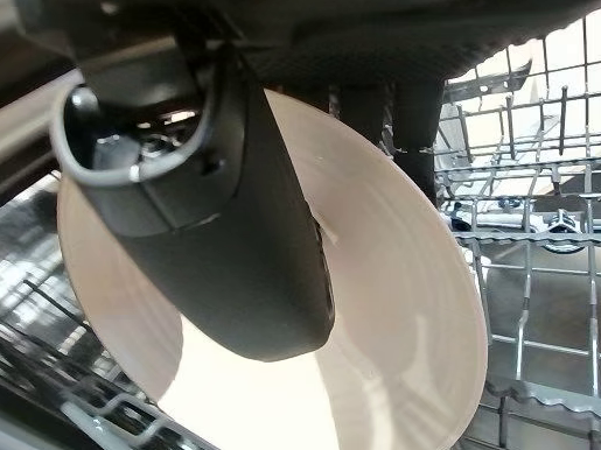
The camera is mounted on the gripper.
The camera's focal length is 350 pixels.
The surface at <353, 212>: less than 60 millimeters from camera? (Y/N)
N
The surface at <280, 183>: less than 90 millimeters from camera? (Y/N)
Y
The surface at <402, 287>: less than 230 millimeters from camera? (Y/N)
Y
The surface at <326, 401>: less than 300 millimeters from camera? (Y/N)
Y
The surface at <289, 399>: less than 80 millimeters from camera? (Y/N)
N
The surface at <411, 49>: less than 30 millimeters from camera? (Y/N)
N
